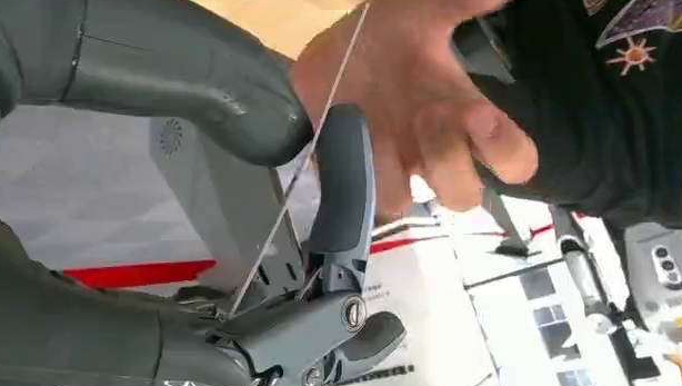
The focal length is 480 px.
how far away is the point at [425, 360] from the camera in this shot Maybe 5.23 m.
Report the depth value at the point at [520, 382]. 5.38 m or so.
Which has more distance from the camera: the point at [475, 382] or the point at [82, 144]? The point at [475, 382], by depth.
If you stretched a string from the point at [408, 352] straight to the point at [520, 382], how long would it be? Best guess: 1.28 m.
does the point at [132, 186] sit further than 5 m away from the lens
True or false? false
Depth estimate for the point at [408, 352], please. 5.32 m from the camera.
